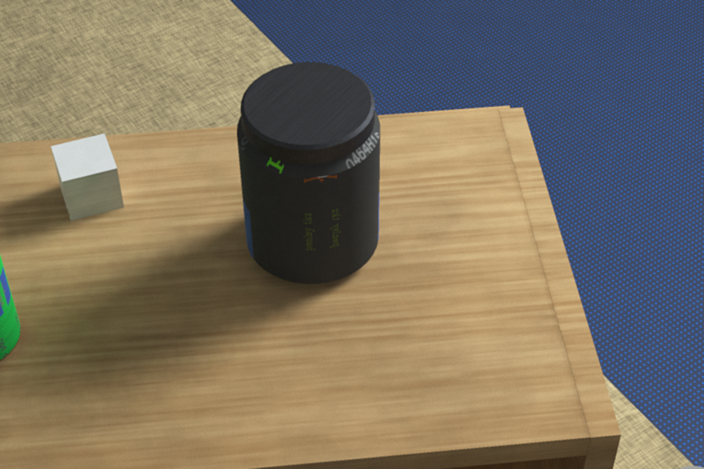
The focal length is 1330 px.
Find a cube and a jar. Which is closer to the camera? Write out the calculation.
Cube: pixel (88, 176), depth: about 83.4 cm
Jar: pixel (309, 171), depth: about 74.4 cm
Comparison: 74.4 < 83.4
Closer to the camera: jar
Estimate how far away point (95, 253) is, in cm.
83.4
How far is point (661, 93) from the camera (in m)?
2.685
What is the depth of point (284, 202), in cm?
76.1
